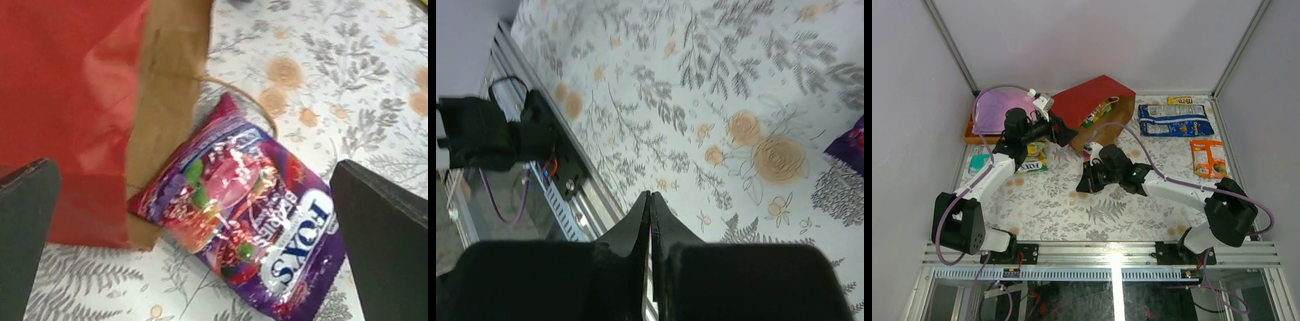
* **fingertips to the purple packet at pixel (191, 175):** 22.0 centimeters
